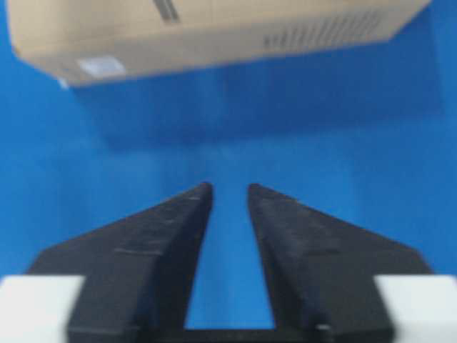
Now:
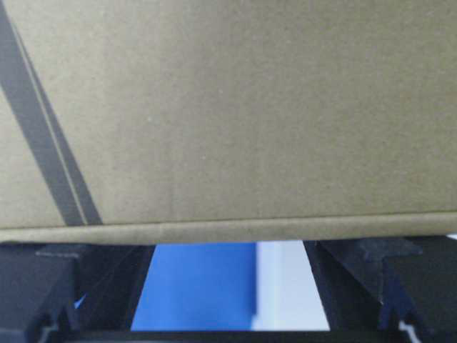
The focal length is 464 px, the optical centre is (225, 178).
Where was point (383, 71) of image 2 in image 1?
out of view
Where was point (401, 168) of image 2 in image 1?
out of view
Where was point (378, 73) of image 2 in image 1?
out of view
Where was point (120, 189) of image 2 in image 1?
out of view
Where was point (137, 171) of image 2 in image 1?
out of view
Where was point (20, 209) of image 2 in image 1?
out of view
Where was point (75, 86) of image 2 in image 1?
out of view
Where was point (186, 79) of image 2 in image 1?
out of view
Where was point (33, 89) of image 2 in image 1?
out of view
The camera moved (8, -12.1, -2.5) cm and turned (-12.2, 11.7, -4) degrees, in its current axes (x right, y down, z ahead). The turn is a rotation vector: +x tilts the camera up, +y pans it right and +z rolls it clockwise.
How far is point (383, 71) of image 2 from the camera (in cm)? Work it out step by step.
Match in image 1: out of view, so can't triangulate
Depth by eye ≈ 8.6 cm
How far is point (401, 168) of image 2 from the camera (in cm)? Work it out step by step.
Match in image 1: out of view, so can't triangulate
Depth by eye ≈ 9.3 cm
